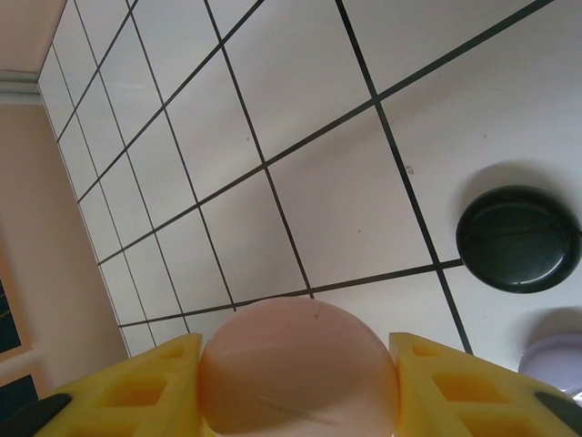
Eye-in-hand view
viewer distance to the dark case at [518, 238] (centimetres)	15.5
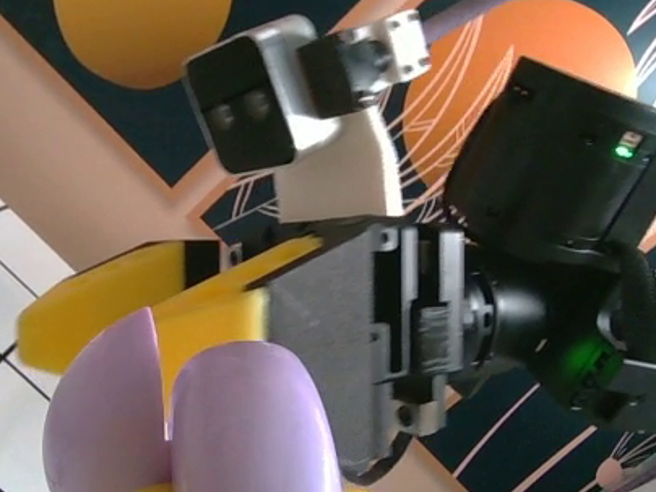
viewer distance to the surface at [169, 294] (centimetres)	20.4
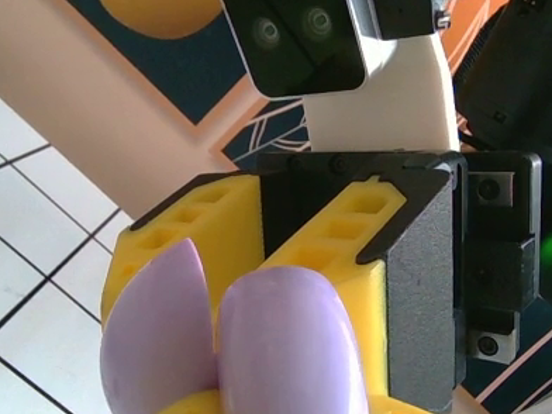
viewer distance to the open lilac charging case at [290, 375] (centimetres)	7.1
